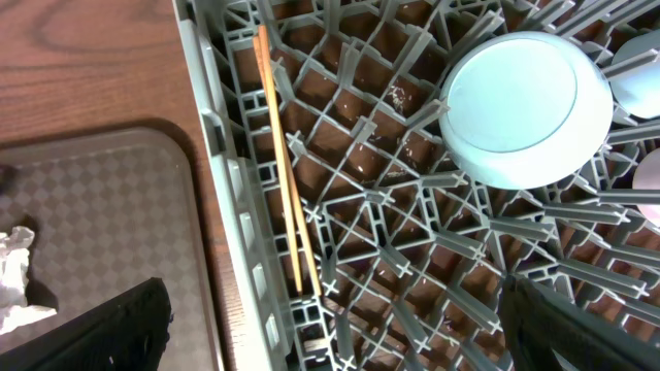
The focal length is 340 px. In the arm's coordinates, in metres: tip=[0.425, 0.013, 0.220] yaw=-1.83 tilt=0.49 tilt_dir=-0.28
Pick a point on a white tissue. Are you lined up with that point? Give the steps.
White tissue: at (19, 314)
Spot straight below the gripper: (324, 236)
Gap right in the image ≈ -0.276 m
Gap up in the image ≈ -0.074 m
Image right, in the arm's axes = (cos(yaw), sin(yaw)) = (cos(-1.83), sin(-1.83)) = (-0.256, -0.967)
Image up, in the arm's axes = (-sin(yaw), cos(yaw)) = (0.967, -0.256)
Move = gap right * image right + gap up * image up = -0.276 * (-0.256, -0.967) + (-0.074) * (0.967, -0.256) = (-0.001, 0.286) m
Goal = tip + move = (0.425, 0.013) + (-0.001, 0.286) = (0.424, 0.299) m
Distance to move = sqrt((-0.001)^2 + 0.286^2) = 0.286 m
Lined up (within 0.02 m)? 0.286 >= 0.02, so no
